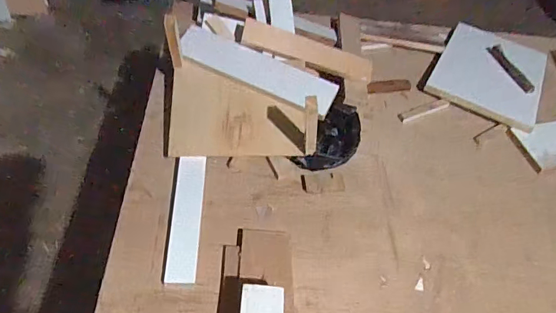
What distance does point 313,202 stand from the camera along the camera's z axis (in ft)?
2.521

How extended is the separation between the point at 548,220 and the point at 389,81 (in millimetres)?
421

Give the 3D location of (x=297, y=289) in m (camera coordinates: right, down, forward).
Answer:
(0.029, 0.204, 0.661)

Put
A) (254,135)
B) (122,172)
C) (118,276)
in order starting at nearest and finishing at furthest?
(118,276), (122,172), (254,135)

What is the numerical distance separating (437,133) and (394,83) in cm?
14.7

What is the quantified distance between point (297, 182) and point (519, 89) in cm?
58.4

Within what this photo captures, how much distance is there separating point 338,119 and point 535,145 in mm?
425

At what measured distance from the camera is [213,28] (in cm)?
88.3

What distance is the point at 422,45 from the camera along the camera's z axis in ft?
3.502

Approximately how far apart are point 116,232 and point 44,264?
128 mm

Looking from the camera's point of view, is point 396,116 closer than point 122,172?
No

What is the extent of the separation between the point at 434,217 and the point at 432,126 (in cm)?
22.3

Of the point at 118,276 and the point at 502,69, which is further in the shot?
the point at 502,69

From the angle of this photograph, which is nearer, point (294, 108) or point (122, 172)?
point (122, 172)

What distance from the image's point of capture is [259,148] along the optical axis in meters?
0.813

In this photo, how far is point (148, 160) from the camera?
0.785 metres

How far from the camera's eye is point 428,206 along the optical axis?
32.17 inches

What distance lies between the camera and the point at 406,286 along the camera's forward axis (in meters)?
0.696

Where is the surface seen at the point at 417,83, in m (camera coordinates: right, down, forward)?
(0.323, -0.170, 0.994)

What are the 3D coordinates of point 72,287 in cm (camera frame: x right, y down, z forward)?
(-29.4, 18.8, 61.3)

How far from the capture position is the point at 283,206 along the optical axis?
760 millimetres

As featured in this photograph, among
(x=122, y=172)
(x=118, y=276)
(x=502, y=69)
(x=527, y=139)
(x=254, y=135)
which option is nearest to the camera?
(x=118, y=276)

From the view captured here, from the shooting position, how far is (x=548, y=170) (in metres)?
0.879
